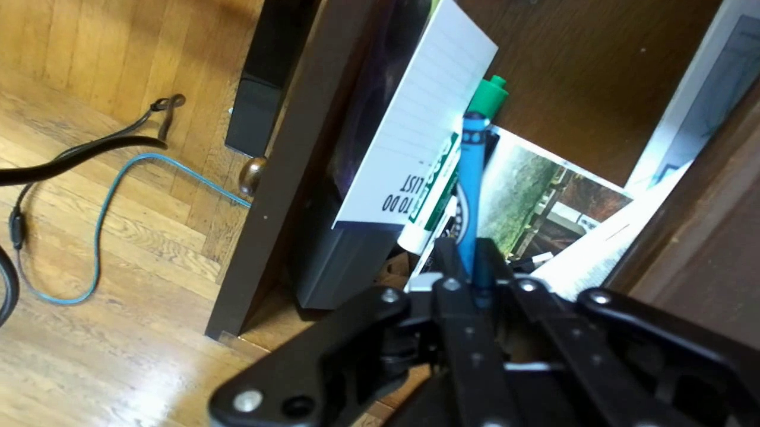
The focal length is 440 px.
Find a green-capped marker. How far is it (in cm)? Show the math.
Pixel: (489, 98)
Edges: (476, 90), (501, 105)
Apparent span = sqrt((501 - 476)^2 + (105 - 90)^2) = 29 px
Physical span ≈ 1.7 cm
Depth = focal length * physical span / apparent span = 440 * 1.7 / 29 = 25.8 cm
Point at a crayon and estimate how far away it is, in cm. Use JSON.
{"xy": [471, 178], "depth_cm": 15.3}
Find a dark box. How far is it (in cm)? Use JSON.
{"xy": [350, 266], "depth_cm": 28.8}
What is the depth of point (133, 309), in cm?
105.9
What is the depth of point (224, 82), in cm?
83.9
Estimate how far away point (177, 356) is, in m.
1.097
